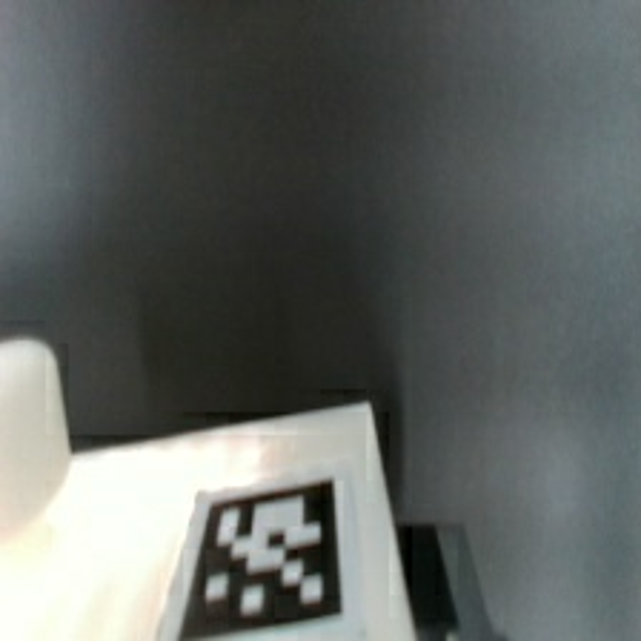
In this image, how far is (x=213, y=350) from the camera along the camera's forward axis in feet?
0.286

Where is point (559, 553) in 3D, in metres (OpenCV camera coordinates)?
(0.049, 0.028, 0.095)

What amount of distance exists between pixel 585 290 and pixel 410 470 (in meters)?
0.038

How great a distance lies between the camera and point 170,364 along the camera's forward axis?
0.088 meters

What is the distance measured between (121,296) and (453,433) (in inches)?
2.60

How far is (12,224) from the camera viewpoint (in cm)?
8.3

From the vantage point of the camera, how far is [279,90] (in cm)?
8.0

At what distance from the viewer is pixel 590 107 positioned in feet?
0.266

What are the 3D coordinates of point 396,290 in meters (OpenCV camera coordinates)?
(0.014, -0.003, 0.086)

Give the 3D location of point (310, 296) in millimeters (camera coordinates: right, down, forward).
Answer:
(-3, -2, 86)

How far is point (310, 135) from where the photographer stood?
0.081m

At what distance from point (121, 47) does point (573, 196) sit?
0.082m

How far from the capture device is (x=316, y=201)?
8.3cm

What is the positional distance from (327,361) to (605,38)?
0.059 m

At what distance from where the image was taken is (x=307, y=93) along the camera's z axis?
0.080 metres

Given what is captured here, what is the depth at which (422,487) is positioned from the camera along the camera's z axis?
0.092m

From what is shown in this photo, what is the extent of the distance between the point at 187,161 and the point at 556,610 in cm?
9.2
